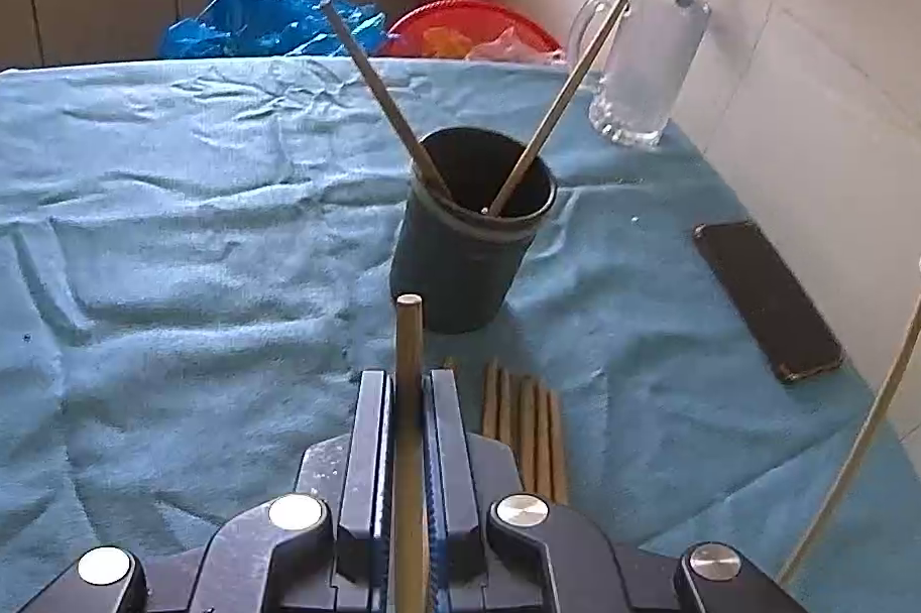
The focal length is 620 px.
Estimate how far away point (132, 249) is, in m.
0.385
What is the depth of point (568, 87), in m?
0.347
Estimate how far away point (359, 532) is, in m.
0.071
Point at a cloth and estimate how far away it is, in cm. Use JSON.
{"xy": [141, 300], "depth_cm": 35.6}
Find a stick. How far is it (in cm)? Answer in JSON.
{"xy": [573, 82], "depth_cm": 34.6}
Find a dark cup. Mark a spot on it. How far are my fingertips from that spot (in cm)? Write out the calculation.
Where the fingertips would meet: pixel (408, 391), depth: about 13.1 cm
Dark cup: pixel (455, 254), depth: about 33.6 cm
Forward = object depth - fingertip depth = 33.6 - 13.1 = 20.5 cm
Right of the fingertips: about 2.5 cm
Down from the fingertips: about -2.1 cm
Straight-line distance = sqrt(forward^2 + right^2 + down^2) = sqrt(20.5^2 + 2.5^2 + (-2.1)^2) = 20.8 cm
